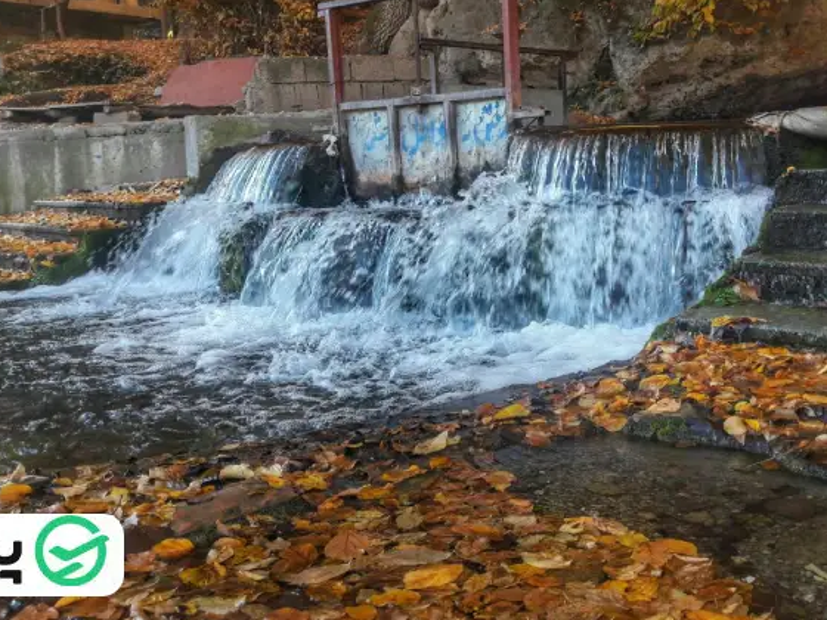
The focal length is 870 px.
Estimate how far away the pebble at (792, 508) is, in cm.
299.6
